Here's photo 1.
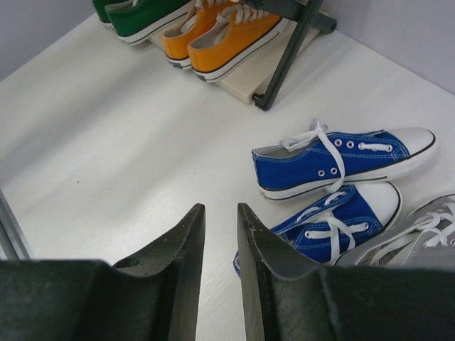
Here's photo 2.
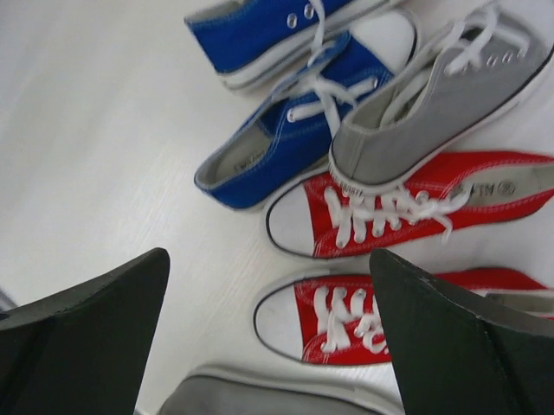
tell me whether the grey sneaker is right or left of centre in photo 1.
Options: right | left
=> right
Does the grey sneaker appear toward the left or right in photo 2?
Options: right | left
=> right
